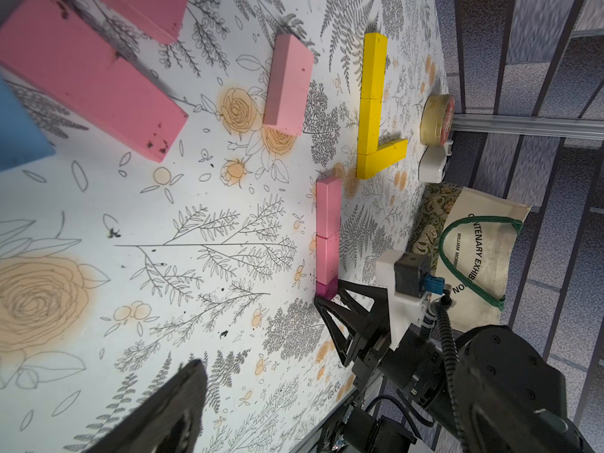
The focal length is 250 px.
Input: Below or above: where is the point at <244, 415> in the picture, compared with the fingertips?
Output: below
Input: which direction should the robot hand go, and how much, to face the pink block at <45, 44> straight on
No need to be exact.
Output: 101 millimetres to the left, 101 millimetres up
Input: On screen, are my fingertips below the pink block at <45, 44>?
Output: yes
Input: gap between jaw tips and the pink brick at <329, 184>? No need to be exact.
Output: ~191 millimetres
